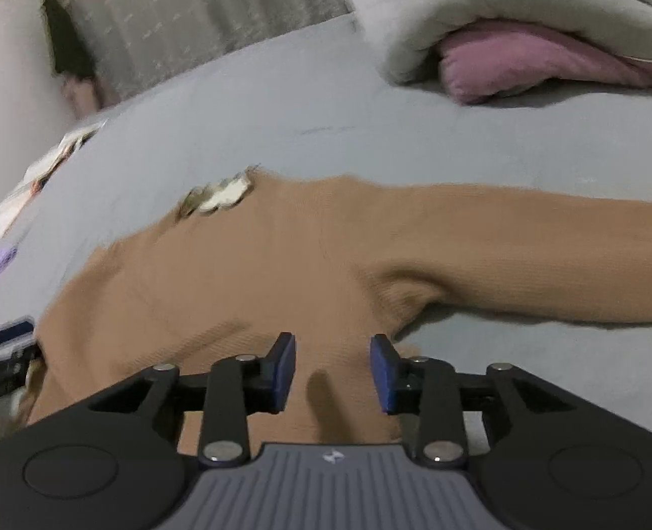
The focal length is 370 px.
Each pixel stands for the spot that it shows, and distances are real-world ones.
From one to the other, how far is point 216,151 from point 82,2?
252.1 centimetres

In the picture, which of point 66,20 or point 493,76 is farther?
point 66,20

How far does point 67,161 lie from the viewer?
983 millimetres

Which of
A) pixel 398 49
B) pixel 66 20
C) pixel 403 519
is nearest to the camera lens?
pixel 403 519

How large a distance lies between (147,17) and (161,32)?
6.27 inches

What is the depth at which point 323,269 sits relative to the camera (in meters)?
0.239

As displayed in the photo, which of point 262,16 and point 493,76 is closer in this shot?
point 493,76

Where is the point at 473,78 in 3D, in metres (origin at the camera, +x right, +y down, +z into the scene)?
(0.157, -0.199, 0.343)

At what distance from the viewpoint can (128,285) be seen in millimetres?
311

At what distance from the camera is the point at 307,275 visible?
242 mm

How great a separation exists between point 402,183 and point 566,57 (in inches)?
9.60

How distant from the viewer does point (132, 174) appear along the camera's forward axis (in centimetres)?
56.2

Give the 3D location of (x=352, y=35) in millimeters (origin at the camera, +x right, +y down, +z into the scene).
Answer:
(62, -570, 805)

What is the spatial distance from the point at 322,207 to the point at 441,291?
0.431ft

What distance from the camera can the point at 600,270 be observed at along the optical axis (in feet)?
0.513

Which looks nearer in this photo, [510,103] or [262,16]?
[510,103]

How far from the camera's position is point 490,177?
0.271 metres

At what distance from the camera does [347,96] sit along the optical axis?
0.488 m

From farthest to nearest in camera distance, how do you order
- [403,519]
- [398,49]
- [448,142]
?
[398,49]
[448,142]
[403,519]

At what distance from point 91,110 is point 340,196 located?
2.514 metres

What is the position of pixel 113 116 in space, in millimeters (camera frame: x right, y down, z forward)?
(-822, -560, 1190)

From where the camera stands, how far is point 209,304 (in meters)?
0.256

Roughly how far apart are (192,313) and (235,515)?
9.00 inches
